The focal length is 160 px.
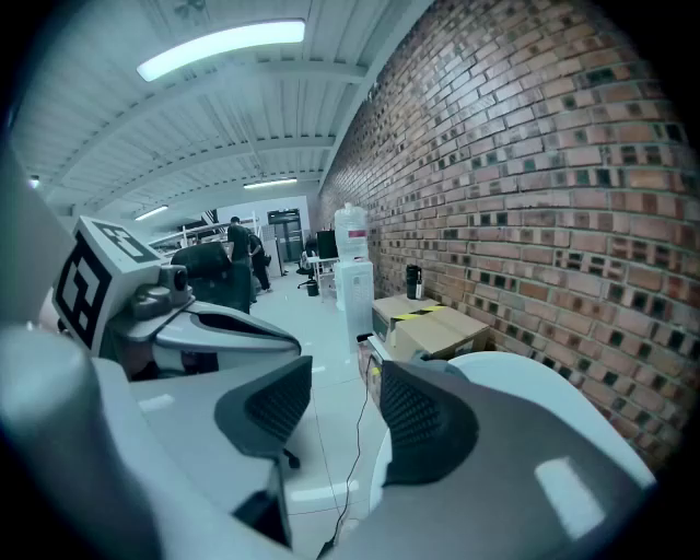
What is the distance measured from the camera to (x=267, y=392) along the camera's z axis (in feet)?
0.185

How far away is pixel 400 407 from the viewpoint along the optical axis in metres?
0.067

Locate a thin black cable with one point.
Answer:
[358,438]

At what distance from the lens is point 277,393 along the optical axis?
0.203ft
